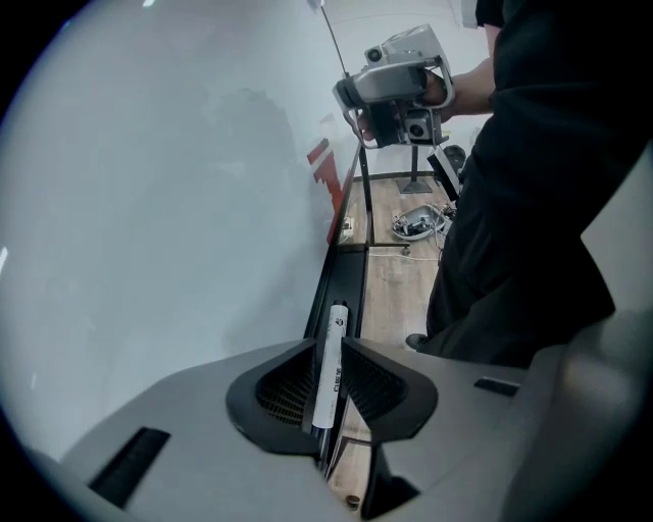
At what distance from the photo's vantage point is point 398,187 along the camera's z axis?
1630mm

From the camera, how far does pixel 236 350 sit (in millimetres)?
66

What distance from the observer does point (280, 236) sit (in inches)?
4.03

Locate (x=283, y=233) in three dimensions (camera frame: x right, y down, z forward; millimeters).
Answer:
(-31, -19, 105)

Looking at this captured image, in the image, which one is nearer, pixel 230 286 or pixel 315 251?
pixel 230 286

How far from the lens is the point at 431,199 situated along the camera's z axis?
134.0cm

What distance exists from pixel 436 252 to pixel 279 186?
3.969 ft

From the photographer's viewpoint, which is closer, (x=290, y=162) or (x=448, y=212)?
(x=290, y=162)

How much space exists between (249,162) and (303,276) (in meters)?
0.094

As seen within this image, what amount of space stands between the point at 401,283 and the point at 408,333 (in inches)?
12.66

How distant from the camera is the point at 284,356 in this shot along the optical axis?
7.6cm

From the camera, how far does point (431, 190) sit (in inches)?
55.48

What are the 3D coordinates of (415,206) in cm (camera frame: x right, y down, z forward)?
(86.7, -54.1, 134.5)

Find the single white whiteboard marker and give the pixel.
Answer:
(328,383)

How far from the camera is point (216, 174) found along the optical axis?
0.056m

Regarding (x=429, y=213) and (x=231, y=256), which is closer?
(x=231, y=256)

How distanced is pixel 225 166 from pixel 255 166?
2.1cm

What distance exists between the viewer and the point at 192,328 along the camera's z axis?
0.155ft
